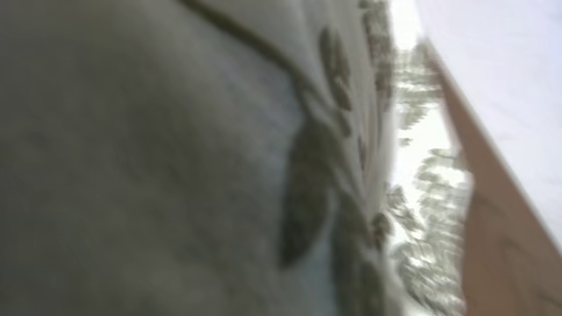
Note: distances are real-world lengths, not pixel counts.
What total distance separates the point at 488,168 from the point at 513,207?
0.257 feet

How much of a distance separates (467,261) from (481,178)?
0.390 feet

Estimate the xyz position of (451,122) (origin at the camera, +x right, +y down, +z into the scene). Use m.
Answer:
(0.233, -0.050, 0.391)

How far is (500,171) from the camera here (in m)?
0.43

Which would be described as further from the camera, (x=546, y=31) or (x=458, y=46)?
(x=458, y=46)

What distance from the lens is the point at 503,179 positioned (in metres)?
0.43

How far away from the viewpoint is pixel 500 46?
1.126 feet

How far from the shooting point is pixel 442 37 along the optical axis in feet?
1.24

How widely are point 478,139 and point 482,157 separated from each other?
0.090ft

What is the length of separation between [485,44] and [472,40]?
15mm

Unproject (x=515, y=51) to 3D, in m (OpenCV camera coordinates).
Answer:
(0.277, -0.128, 0.336)

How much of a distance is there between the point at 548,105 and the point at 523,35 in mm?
96

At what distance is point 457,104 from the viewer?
40.2 cm

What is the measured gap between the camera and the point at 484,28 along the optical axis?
1.123ft

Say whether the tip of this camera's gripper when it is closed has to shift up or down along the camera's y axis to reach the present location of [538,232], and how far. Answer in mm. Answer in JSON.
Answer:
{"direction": "down", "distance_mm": 83}

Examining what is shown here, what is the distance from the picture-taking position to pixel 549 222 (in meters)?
0.45

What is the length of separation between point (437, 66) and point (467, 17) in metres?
0.07

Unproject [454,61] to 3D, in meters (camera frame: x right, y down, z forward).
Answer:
(0.236, -0.133, 0.389)

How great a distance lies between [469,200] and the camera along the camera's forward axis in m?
0.39

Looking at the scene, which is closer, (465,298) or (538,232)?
(465,298)

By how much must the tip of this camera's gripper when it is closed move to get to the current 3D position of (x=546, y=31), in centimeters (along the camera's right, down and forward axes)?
(28.7, -17.2, 21.2)

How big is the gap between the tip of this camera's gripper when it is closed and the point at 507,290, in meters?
0.46

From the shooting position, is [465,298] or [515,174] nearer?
[465,298]

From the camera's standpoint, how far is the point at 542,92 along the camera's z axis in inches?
13.56
